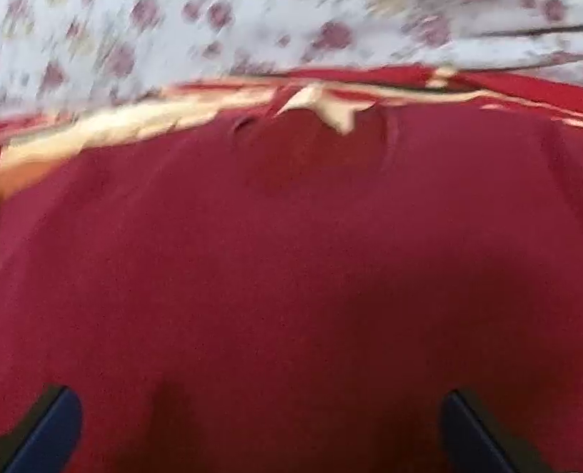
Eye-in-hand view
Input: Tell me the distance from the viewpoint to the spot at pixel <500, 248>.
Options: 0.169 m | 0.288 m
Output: 0.169 m
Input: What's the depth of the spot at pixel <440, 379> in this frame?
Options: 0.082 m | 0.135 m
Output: 0.135 m
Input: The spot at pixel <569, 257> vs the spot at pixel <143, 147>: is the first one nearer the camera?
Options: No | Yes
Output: Yes
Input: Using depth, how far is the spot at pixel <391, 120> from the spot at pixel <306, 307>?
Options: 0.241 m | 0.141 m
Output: 0.141 m
